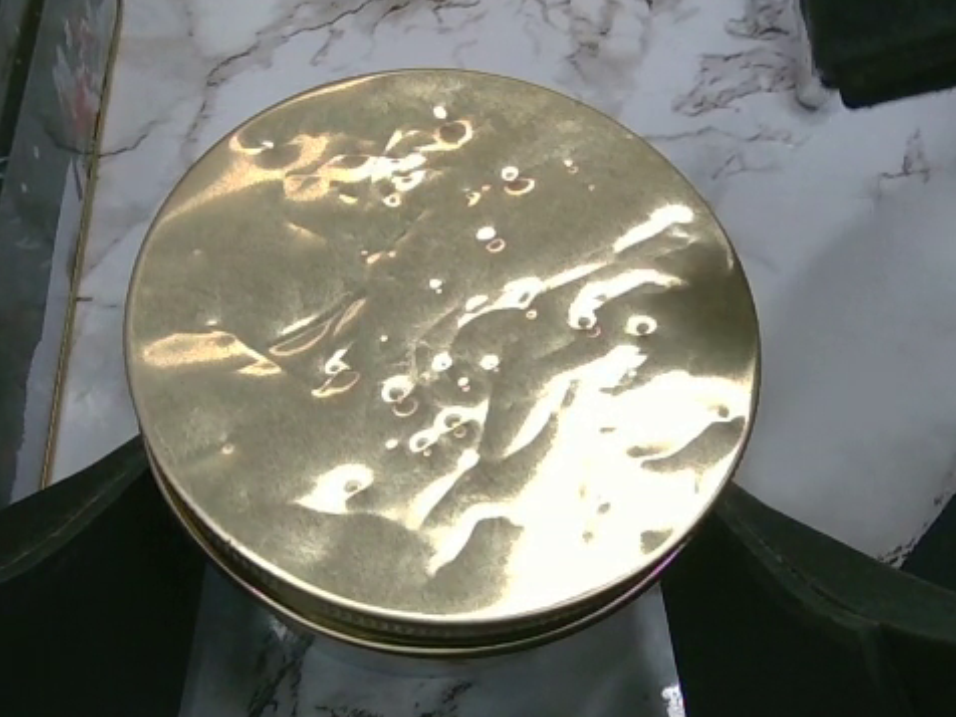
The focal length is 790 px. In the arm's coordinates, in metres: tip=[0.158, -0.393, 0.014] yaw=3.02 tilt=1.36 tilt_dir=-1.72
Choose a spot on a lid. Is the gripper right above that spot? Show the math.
Lid: pixel (438, 348)
Spot straight below the gripper: (449, 466)
Gap right in the image ≈ -0.006 m
Gap up in the image ≈ -0.005 m, ignoring height (the point only appears above the landing spot because of the viewpoint)
Image right, in the arm's axes = (cos(yaw), sin(yaw)) = (cos(3.02), sin(3.02)) = (-0.993, 0.121)
Image up, in the arm's axes = (-sin(yaw), cos(yaw)) = (-0.121, -0.993)
Move = gap right * image right + gap up * image up = -0.006 * (-0.993, 0.121) + (-0.005) * (-0.121, -0.993) = (0.007, 0.004) m
Goal = tip + move = (0.158, -0.393) + (0.007, 0.004) = (0.165, -0.389) m
Length of the move = sqrt(0.007^2 + 0.004^2) = 0.008 m
Lined up (within 0.02 m)? 0.008 < 0.02, so yes
